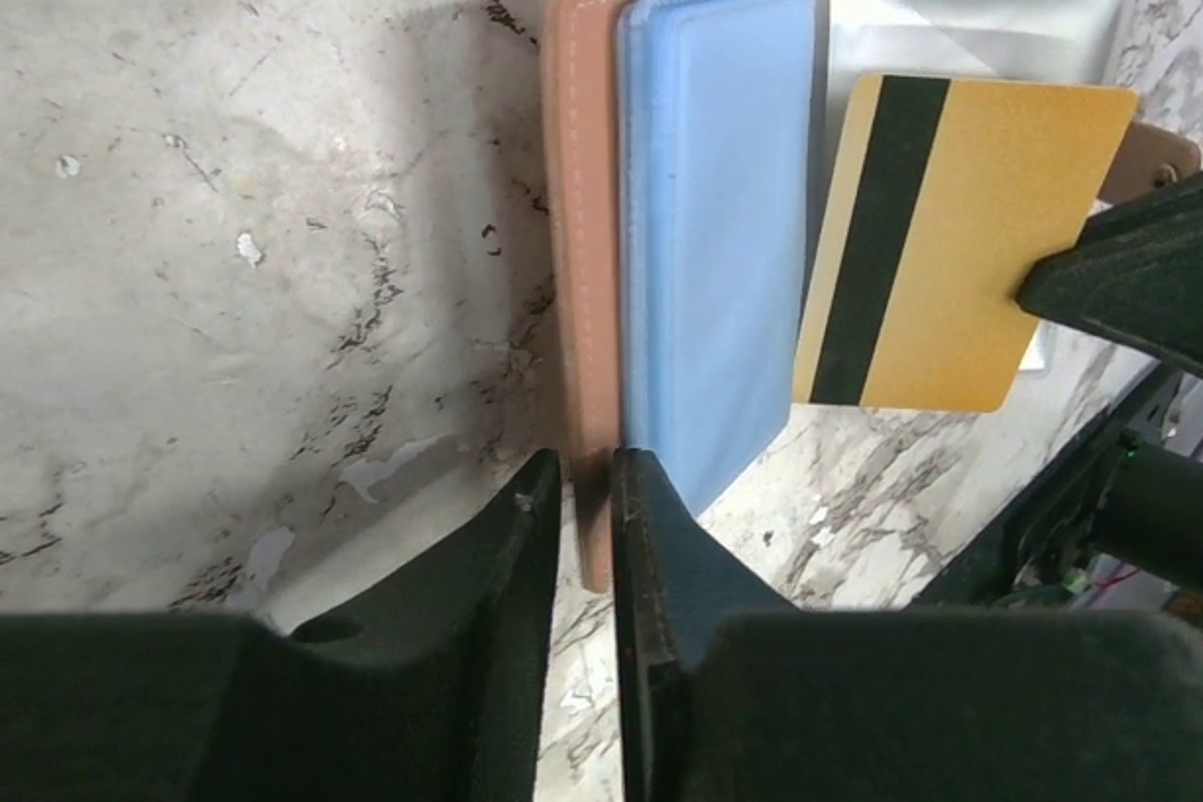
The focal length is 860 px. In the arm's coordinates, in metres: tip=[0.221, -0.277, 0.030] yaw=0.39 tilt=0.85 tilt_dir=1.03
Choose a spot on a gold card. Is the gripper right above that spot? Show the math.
Gold card: at (968, 242)
Where the gripper would land: (586, 465)
Offset right in the picture ≈ 0.089 m
Offset up in the picture ≈ 0.027 m
Picture right, in the arm's axes = (cos(yaw), sin(yaw)) = (cos(0.39), sin(0.39)) = (0.925, 0.380)
Picture up, in the arm's axes = (-sin(yaw), cos(yaw)) = (-0.380, 0.925)
Move = offset right × picture right + offset up × picture up = 0.089 × (0.925, 0.380) + 0.027 × (-0.380, 0.925) = (0.072, 0.059) m
Goal = tip + move = (0.221, -0.277) + (0.072, 0.059) = (0.293, -0.218) m
Distance to move = √(0.072² + 0.059²) = 0.093 m
Lined up (within 0.02 m)? 0.093 ≥ 0.02, so no
